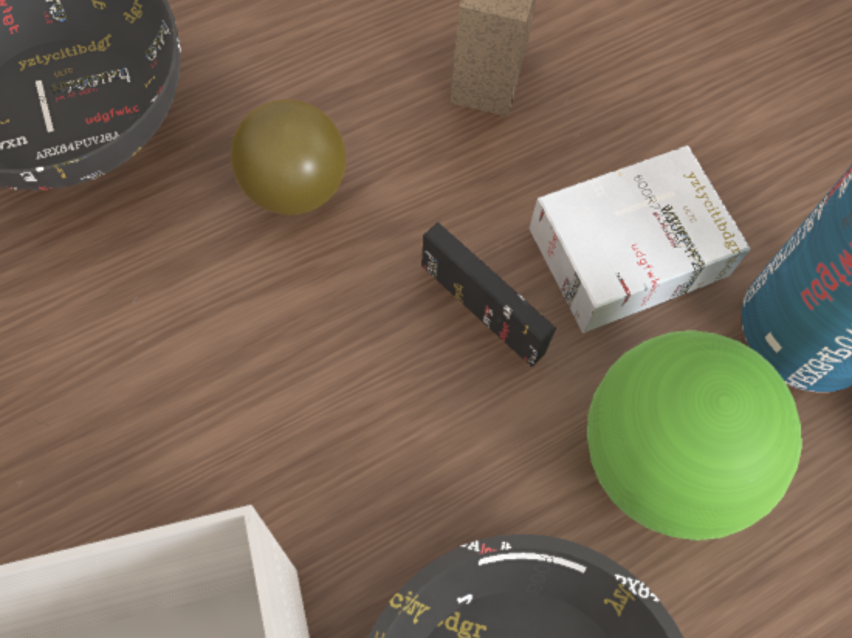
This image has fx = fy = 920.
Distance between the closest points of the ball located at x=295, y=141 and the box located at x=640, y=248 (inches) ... 2.8
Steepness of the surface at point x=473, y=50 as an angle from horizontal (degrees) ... 90
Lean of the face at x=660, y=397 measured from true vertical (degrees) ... 56
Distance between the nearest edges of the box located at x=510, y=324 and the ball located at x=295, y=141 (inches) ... 1.5
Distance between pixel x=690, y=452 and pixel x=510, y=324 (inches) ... 3.4
